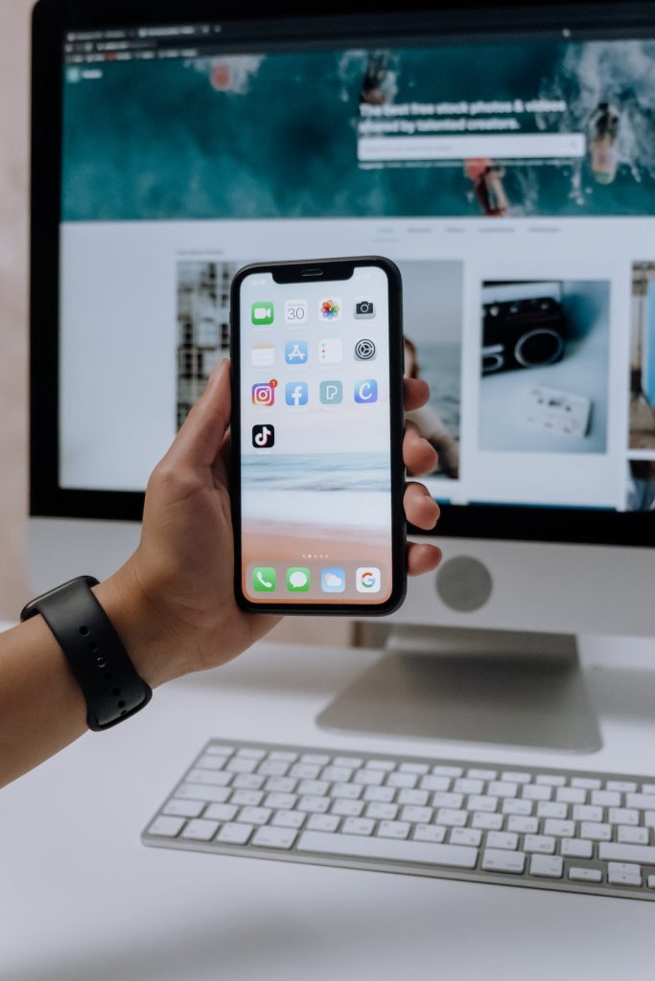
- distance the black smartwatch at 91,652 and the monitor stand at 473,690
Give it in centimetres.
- It's about 30.7 cm.
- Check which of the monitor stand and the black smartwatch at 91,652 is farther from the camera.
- It's the monitor stand.
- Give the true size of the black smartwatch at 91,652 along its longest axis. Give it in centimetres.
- Somewhere around 7.2 cm.
